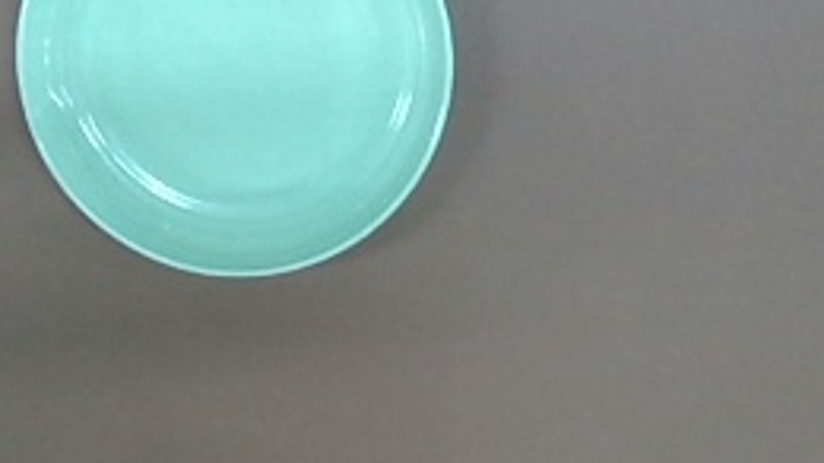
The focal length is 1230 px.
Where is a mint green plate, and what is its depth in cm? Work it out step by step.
Location: (236, 20)
Edge pixels: (17, 58), (451, 58)
Apparent span = 451 − 17 = 434 px
Physical span ≈ 19.7 cm
Depth = focal length × physical span ÷ apparent span = 1230 × 19.7 ÷ 434 = 55.8 cm
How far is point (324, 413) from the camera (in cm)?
61.4
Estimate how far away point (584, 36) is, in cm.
57.6
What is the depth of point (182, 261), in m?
0.576
